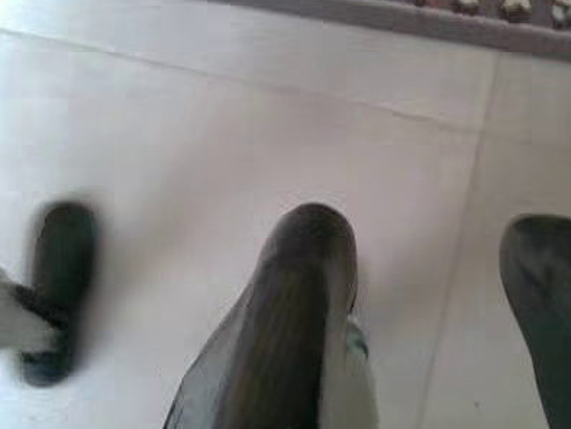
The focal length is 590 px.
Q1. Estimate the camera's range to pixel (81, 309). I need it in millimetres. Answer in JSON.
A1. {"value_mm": 630}

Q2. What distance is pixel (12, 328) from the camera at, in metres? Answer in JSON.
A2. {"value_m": 0.514}

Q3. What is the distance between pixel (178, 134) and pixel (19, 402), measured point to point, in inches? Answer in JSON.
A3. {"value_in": 12.8}

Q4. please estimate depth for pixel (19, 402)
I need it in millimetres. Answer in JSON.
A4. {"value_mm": 639}

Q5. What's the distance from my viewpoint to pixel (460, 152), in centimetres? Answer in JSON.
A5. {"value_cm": 58.9}

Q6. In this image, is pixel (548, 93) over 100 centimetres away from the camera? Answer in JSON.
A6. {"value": false}

